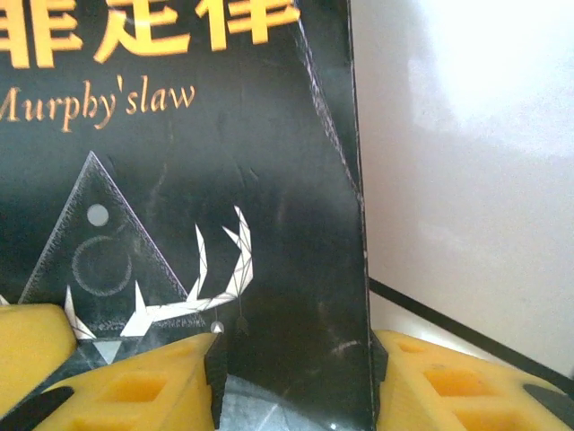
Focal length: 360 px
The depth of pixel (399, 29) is ten centimetres.
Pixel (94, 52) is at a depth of nine centimetres.
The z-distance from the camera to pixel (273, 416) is nine centimetres.
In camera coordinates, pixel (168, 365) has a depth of seven centimetres.
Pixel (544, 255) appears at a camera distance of nine centimetres.
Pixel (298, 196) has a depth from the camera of nine centimetres.
